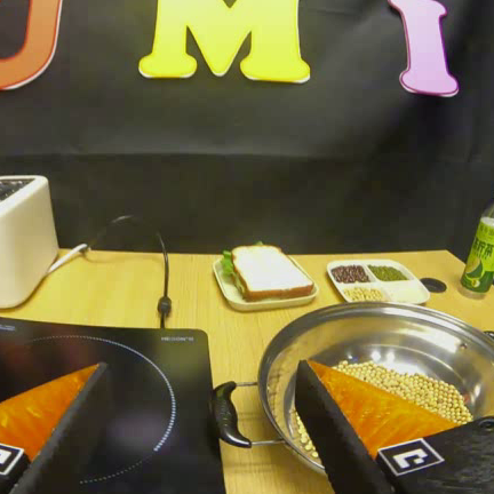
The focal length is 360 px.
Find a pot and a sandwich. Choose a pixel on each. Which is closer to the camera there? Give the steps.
Pot: pixel (406, 337), depth ≈ 34.2 cm
Sandwich: pixel (264, 272), depth ≈ 51.6 cm
Compare the depths: 34.2 < 51.6
Answer: pot
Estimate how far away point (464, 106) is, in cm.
65.0
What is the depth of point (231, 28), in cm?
63.9
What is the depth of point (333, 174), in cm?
70.6
